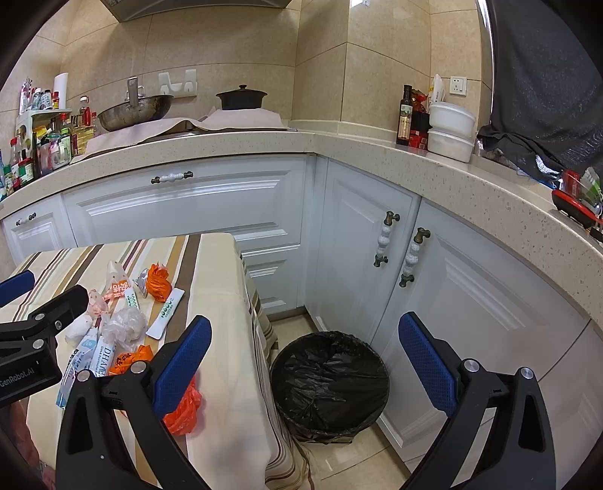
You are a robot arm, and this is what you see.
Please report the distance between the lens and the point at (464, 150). 587mm
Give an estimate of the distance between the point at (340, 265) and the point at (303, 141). 368mm
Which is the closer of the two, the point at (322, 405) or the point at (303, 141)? the point at (322, 405)
